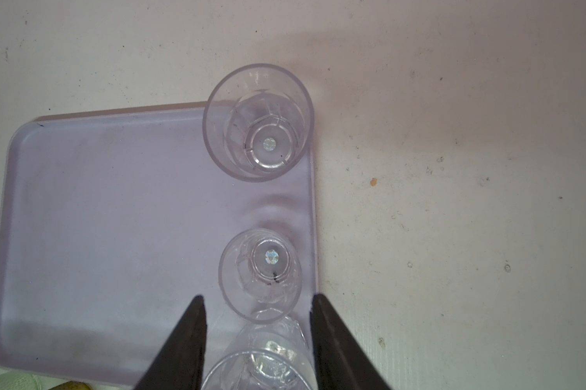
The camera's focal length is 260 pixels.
Input: Horizontal alignment with the frosted tumbler near 273,128 requires moving which way, left or right?
Output: Right
Input: how much further does the gripper need to advance to be level with the frosted tumbler near 273,128
A rough figure will do.
Output: 20 cm
Input: How much further along its pointing direction must the tool tip go to reach the level of the tray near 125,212? A rough figure will do.
Output: 18 cm
Input: Determine if the tray is positioned left of the end effector.
Output: Yes
